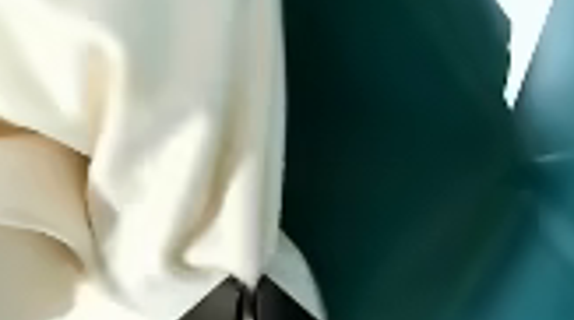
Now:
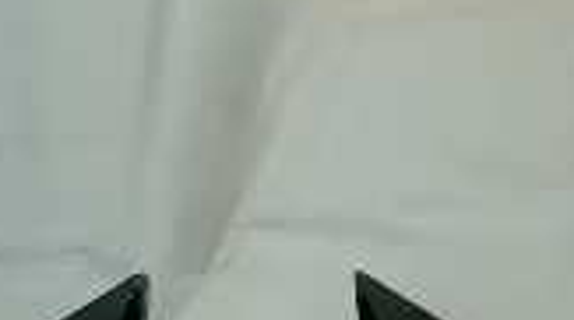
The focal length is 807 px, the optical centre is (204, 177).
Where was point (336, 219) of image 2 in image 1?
out of view
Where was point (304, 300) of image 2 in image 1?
out of view
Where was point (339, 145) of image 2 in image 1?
out of view
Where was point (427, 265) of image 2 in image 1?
out of view
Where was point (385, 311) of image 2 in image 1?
on the gripper
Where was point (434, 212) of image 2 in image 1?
out of view
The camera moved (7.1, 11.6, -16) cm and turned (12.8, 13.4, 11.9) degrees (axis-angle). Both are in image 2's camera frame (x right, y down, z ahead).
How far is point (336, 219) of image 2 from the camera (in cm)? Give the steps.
In image 1: out of view, so can't triangulate
Depth by eye ≈ 34.8 cm
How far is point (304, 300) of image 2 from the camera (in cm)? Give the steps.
In image 1: out of view, so can't triangulate
Depth by eye ≈ 35.8 cm
